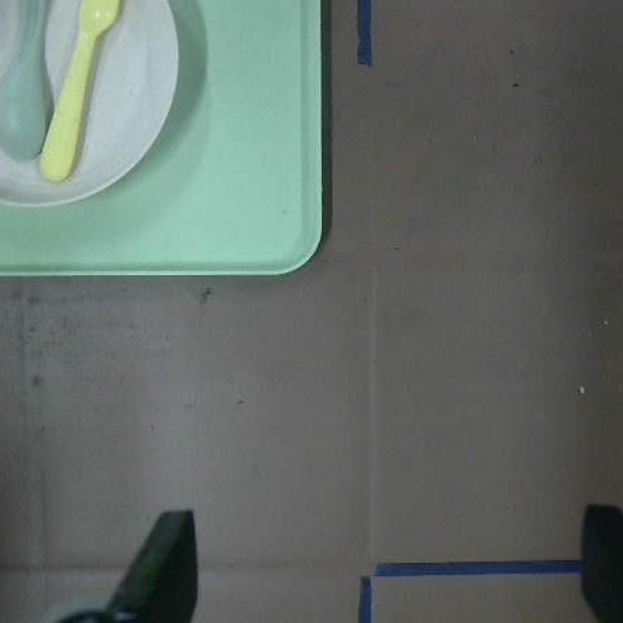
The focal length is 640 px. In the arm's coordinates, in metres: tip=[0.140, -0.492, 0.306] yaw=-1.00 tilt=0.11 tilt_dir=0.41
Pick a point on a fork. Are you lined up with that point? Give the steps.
Fork: pixel (99, 7)
Going straight down, the gripper lands at: (349, 372)
Error right in the image ≈ -0.165 m
Error up in the image ≈ 0.257 m
Image right, in the arm's axes = (cos(yaw), sin(yaw)) = (cos(-1.00), sin(-1.00)) = (0.540, -0.841)
Image up, in the arm's axes = (-sin(yaw), cos(yaw)) = (0.841, 0.540)
Move = error right × image right + error up × image up = -0.165 × (0.540, -0.841) + 0.257 × (0.841, 0.540) = (0.127, 0.278) m
New position = tip + move = (0.140, -0.492) + (0.127, 0.278) = (0.267, -0.214) m
Distance to move = √(0.127² + 0.278²) = 0.306 m
Lined up (within 0.02 m)? 0.306 ≥ 0.02, so no
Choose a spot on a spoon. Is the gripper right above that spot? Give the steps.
Spoon: pixel (23, 103)
Going straight down, the gripper lands at: (349, 372)
Error right in the image ≈ -0.221 m
Error up in the image ≈ 0.194 m
Image right, in the arm's axes = (cos(yaw), sin(yaw)) = (cos(-1.00), sin(-1.00)) = (0.540, -0.841)
Image up, in the arm's axes = (-sin(yaw), cos(yaw)) = (0.841, 0.540)
Move = error right × image right + error up × image up = -0.221 × (0.540, -0.841) + 0.194 × (0.841, 0.540) = (0.044, 0.291) m
New position = tip + move = (0.140, -0.492) + (0.044, 0.291) = (0.184, -0.201) m
Distance to move = √(0.044² + 0.291²) = 0.294 m
Lined up (within 0.02 m)? 0.294 ≥ 0.02, so no
